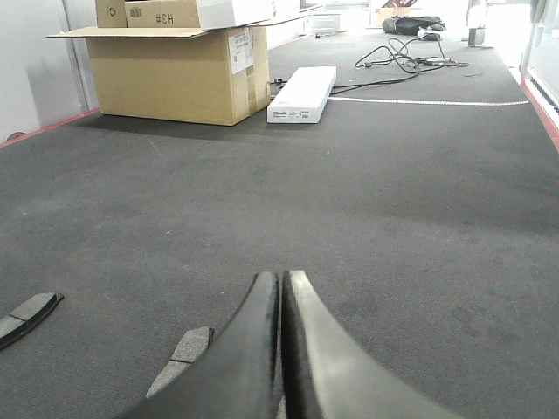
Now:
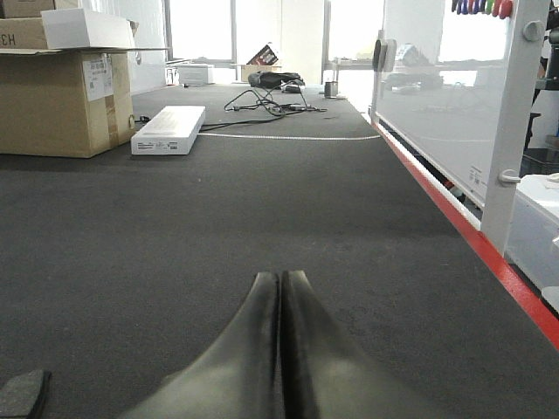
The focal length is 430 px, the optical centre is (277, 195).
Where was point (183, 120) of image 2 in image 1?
[315, 87]
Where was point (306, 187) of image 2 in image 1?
[435, 165]
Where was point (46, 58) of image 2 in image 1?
[199, 38]
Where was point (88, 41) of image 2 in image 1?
[234, 21]
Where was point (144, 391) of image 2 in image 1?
hidden
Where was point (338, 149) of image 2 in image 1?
[476, 118]
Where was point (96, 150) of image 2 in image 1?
[238, 118]
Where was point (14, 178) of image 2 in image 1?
[174, 145]
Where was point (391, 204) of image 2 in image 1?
[529, 192]
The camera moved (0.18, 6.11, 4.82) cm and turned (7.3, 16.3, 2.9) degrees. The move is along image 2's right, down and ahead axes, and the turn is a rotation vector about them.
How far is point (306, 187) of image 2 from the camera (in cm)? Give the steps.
Same point in image 1: (435, 165)
Lens distortion: small
Without the rotation = (435, 165) rotated by (-7.3, -16.3, -2.9) degrees = (306, 216)
Parallax in y = 216 - 187 = 29 px
Pixels from centre = 216 - 195 = 21 px
Depth = (focal length × move down - pixels from centre × move ahead) / parallax = (430 × 6.11 - 21 × 4.82) / 29 = (2627.3 - 101.22) / 29 = 2526.08 / 29 = 87.1 cm
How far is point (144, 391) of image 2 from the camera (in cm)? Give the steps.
Same point in image 1: hidden, so can't triangulate
Depth by eye ≈ 34.4 cm
